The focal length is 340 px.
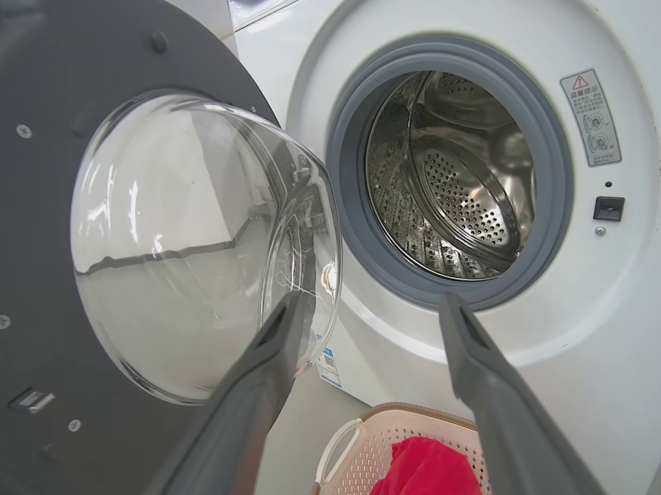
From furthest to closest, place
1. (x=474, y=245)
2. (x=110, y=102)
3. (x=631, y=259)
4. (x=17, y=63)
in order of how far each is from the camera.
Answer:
(x=474, y=245) > (x=631, y=259) > (x=110, y=102) > (x=17, y=63)

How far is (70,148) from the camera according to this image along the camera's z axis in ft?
0.699

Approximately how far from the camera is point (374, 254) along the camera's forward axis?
54.4cm

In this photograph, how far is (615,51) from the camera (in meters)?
0.234

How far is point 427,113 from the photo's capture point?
26.74 inches

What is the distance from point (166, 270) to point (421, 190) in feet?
2.004

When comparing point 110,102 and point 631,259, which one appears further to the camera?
point 631,259

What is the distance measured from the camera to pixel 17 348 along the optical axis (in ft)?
0.588

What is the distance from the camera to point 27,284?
18.6 cm

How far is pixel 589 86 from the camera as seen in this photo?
0.263 metres

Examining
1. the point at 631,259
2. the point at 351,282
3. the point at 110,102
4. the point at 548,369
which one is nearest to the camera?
the point at 110,102

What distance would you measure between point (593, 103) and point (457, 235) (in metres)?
0.498

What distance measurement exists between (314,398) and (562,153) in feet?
2.245

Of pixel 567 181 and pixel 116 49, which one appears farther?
pixel 567 181

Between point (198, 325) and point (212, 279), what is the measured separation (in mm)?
38

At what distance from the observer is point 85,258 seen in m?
0.214

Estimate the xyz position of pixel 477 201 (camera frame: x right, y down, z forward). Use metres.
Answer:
(0.322, -0.103, 0.716)

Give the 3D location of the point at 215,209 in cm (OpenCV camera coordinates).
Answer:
(-9.6, -3.2, 28.8)

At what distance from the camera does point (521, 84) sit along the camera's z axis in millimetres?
296

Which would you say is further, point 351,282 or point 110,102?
point 351,282

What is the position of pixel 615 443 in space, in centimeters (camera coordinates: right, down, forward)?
(31.8, 22.2, 34.0)

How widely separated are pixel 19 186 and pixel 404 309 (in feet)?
1.508

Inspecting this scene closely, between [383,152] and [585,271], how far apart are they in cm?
47.3
